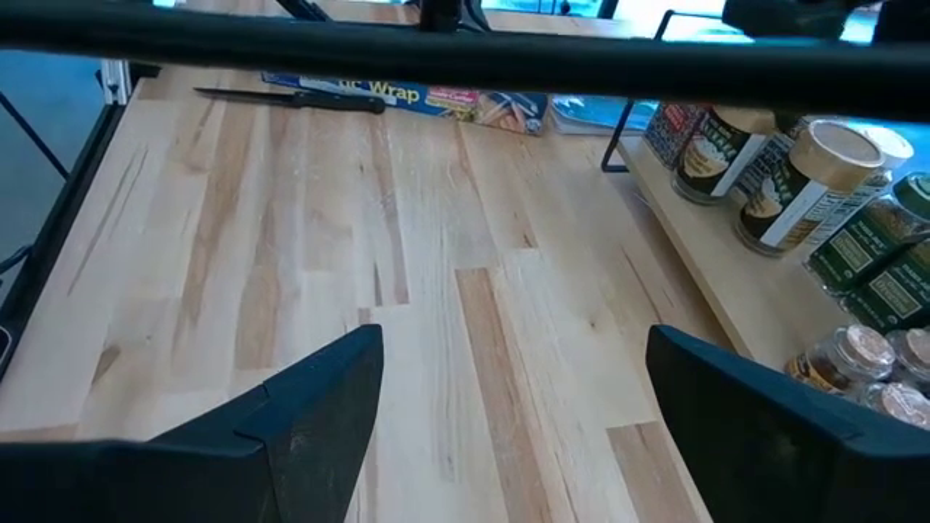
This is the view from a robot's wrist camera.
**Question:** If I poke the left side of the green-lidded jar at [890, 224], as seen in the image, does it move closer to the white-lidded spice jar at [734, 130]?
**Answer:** no

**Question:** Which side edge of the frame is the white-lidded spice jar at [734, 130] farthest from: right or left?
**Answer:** left

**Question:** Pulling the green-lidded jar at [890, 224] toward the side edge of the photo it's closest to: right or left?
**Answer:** right

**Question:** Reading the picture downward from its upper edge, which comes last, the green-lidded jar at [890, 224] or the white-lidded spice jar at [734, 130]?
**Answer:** the green-lidded jar

